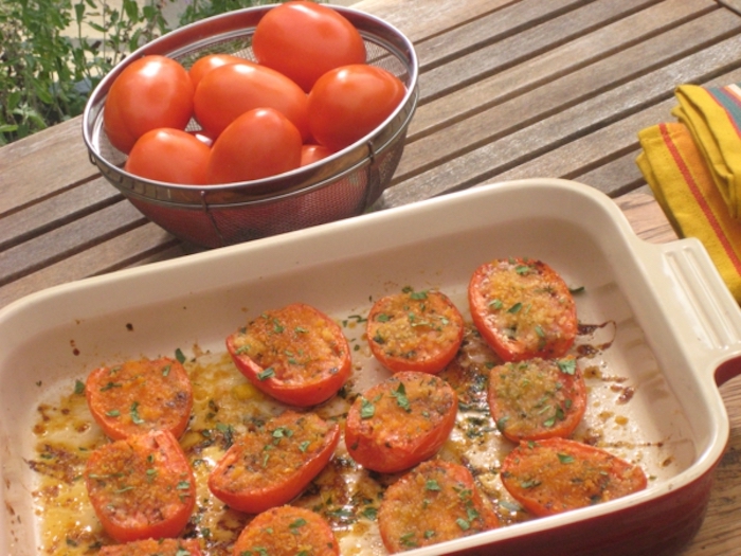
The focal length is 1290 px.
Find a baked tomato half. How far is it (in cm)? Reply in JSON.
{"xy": [566, 476], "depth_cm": 66.0}
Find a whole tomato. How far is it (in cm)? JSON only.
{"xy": [247, 96], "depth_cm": 77.0}
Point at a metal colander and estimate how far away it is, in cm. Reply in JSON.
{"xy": [276, 192], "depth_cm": 74.0}
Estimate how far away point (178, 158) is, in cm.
75.4
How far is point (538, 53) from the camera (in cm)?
93.1
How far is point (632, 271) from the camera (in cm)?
70.9
